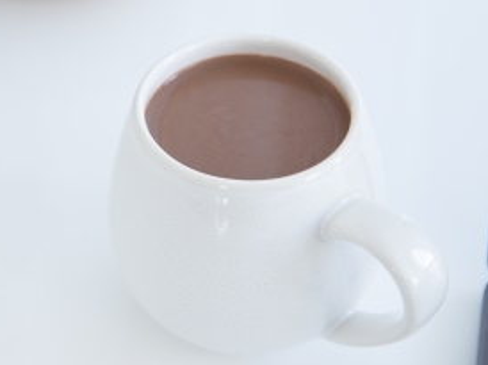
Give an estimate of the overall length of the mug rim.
8.6 centimeters
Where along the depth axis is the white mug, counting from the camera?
56.6 centimeters
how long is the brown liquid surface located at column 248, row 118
7.6 centimeters
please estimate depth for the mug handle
55.3 centimeters
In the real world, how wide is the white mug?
11.0 centimeters
